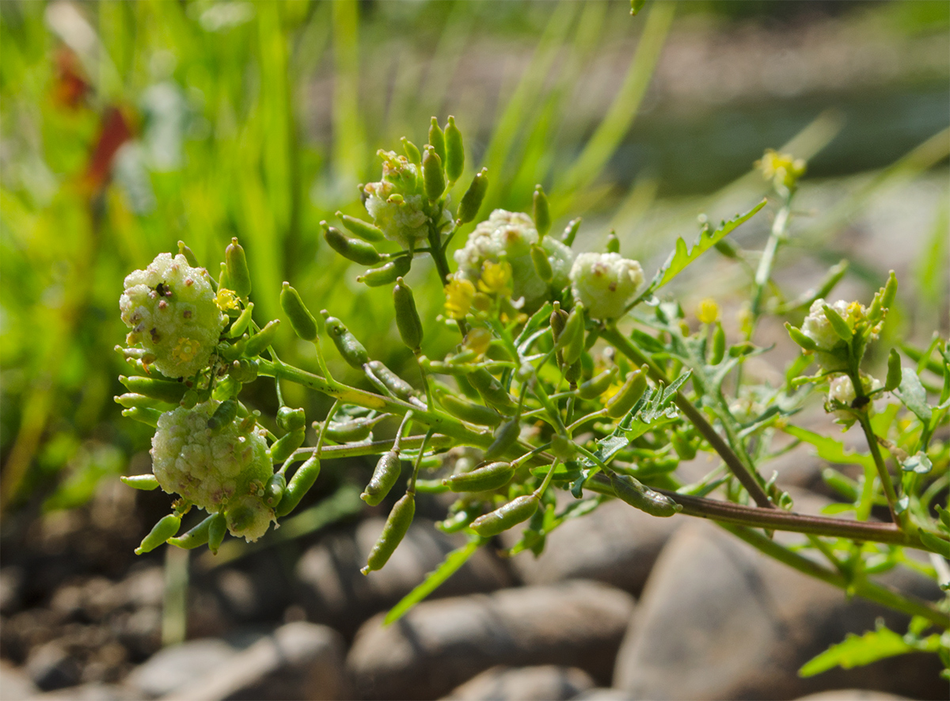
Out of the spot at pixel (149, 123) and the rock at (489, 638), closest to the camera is the rock at (489, 638).
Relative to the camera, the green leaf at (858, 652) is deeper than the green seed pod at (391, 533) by 5 cm.
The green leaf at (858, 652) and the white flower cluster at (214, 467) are 9 cm apart.
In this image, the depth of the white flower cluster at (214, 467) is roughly 12 cm.
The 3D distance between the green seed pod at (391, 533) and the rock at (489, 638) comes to 15 cm.
